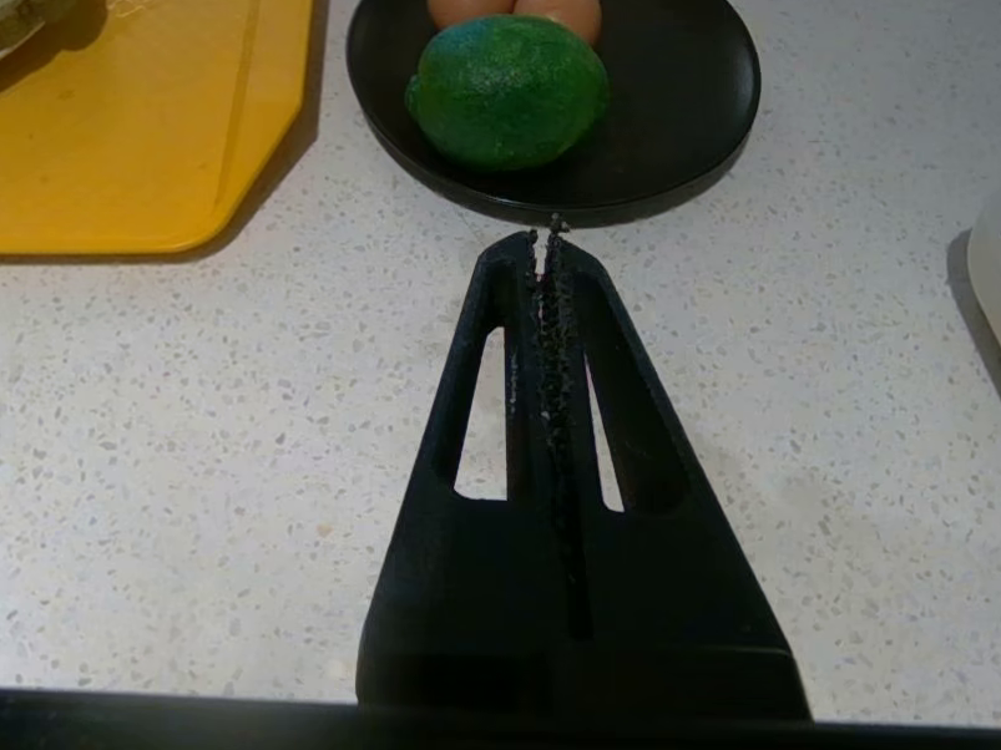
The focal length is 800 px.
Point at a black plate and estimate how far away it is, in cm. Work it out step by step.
Position in the image: (675, 47)
Opposite edges: (347, 56), (759, 92)
Span in pixels = √((759 − 347)² + (92 − 56)²) = 414 px
True span ≈ 19.9 cm
Distance from the camera = focal length × true span / span in pixels = 800 × 19.9 / 414 = 38.5 cm
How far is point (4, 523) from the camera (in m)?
0.28
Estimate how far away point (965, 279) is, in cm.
35.6
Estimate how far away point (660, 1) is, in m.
0.42
